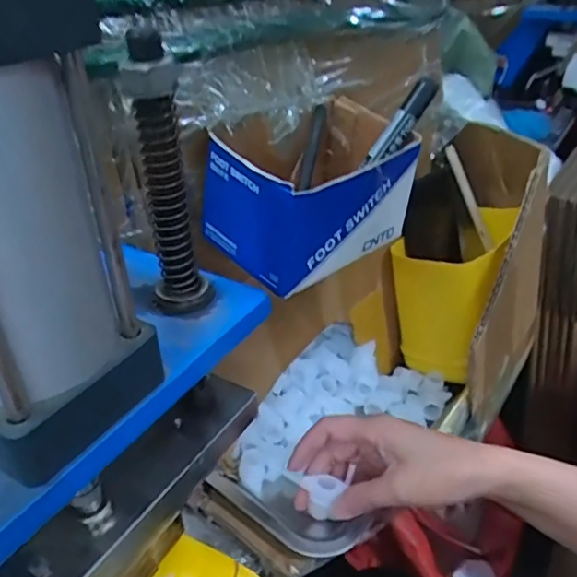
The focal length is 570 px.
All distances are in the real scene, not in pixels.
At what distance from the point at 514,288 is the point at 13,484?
1.419ft

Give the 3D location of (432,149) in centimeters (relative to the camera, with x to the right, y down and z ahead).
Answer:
(15.0, -14.5, 59.5)

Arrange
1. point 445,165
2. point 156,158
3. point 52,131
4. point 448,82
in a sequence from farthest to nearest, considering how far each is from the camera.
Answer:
point 448,82 > point 445,165 > point 156,158 > point 52,131

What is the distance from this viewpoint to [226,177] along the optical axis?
1.097 ft

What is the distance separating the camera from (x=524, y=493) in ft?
1.272

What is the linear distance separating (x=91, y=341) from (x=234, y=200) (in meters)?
0.139

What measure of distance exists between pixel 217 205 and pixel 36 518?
0.667 ft

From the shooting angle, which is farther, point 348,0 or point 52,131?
point 348,0

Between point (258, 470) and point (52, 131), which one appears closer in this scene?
point (52, 131)

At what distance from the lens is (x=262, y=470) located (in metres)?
0.472

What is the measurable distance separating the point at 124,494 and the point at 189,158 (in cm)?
20.1

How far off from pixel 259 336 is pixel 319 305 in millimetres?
67

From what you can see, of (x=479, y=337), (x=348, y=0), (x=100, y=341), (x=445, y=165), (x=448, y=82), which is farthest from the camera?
(x=448, y=82)

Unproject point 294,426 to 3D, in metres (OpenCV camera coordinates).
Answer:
(0.005, 0.122, 0.506)

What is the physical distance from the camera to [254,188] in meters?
0.317

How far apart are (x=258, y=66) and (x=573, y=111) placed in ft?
3.596

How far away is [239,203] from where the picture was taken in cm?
33.4

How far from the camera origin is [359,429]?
1.369 ft

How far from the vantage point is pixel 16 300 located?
0.195 metres

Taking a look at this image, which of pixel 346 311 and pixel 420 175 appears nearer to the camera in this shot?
pixel 346 311

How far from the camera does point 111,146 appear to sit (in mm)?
333

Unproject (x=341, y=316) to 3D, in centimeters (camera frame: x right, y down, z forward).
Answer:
(4.7, 2.5, 51.0)

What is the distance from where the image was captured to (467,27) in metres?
0.910
